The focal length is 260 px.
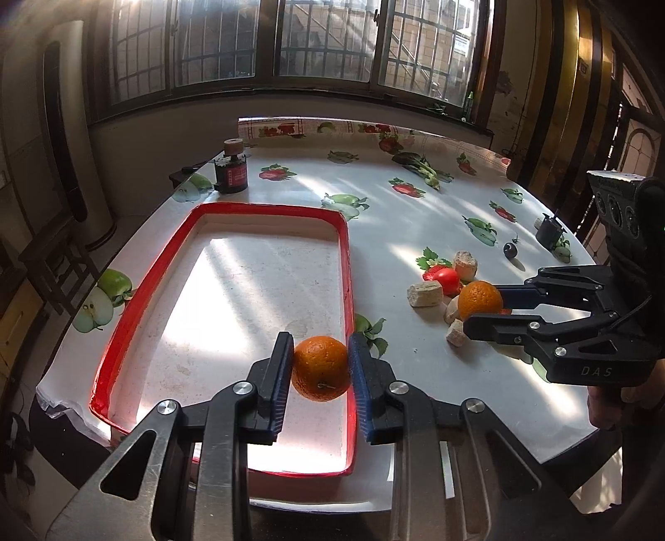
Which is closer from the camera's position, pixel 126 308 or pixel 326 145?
pixel 126 308

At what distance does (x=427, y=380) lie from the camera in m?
0.204

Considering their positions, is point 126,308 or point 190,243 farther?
point 190,243

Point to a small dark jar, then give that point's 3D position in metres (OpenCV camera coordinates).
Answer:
[231,172], at (-0.150, -0.171, 0.393)

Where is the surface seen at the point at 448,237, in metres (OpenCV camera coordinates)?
(0.207, -0.057, 0.374)

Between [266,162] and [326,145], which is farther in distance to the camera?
[326,145]

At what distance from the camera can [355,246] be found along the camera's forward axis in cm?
33.4

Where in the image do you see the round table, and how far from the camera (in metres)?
(416, 217), 0.408 metres

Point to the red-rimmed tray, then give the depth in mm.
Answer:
[145, 285], 218 mm

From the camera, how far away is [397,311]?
26.0cm

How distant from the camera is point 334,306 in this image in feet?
0.841

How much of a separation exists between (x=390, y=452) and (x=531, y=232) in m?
0.585

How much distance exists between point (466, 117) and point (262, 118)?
1.322 m

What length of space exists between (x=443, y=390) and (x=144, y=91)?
2213 mm

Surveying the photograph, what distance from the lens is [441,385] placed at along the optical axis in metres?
0.200

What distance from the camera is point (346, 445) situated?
0.519 ft

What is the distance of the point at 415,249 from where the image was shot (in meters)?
0.341

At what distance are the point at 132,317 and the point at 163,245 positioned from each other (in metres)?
0.131

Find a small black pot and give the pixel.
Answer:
(550, 230)

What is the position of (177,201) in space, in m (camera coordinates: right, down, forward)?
(-0.232, -0.117, 0.361)

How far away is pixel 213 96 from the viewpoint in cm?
112.1
